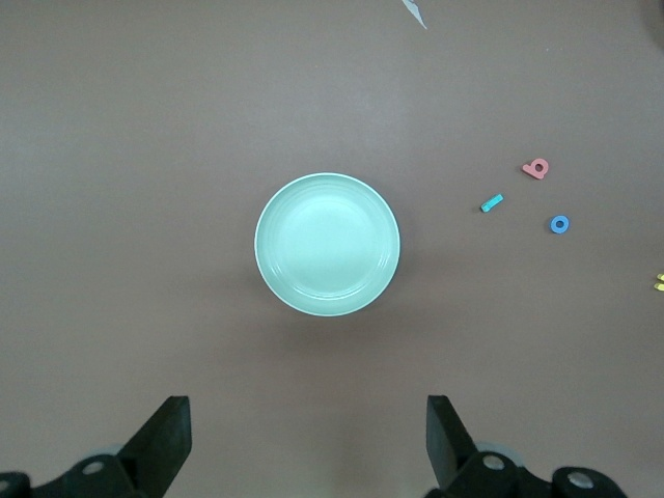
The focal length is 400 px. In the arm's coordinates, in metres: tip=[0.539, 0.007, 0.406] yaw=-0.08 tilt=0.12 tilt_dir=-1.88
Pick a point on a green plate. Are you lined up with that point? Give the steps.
Green plate: pixel (326, 244)
Going straight down, the gripper lands at: (336, 237)
Gap right in the image ≈ -0.013 m
Gap up in the image ≈ -0.010 m
Image right, in the arm's axes = (cos(yaw), sin(yaw)) = (cos(-0.08), sin(-0.08)) = (0.997, -0.080)
Image up, in the arm's axes = (-sin(yaw), cos(yaw)) = (0.080, 0.997)
Move = gap right · image right + gap up · image up = -0.013 · (0.997, -0.080) + (-0.010) · (0.080, 0.997) = (-0.014, -0.009) m
New position = tip + move = (0.539, 0.007) + (-0.014, -0.009) = (0.525, -0.002) m
Distance to move = √((-0.014)² + (-0.009)²) = 0.017 m
Lined up (within 0.02 m)? 0.017 < 0.02, so yes
